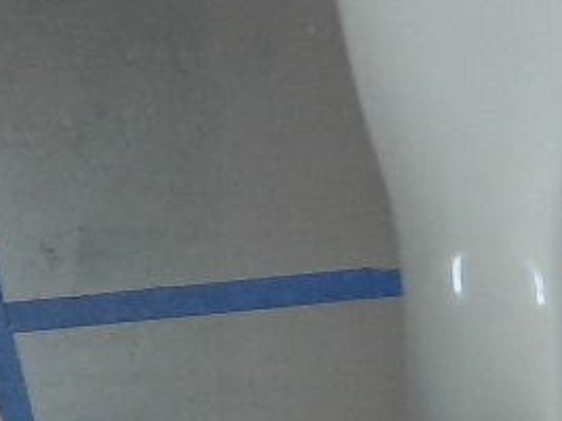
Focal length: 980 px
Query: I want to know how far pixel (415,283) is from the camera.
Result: Around 13.2 cm
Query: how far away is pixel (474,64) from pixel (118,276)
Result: Around 19.5 cm
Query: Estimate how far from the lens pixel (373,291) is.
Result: Around 29.7 cm
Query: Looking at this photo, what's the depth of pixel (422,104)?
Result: Around 12.9 cm
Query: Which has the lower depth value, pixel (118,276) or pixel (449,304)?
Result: Pixel (449,304)
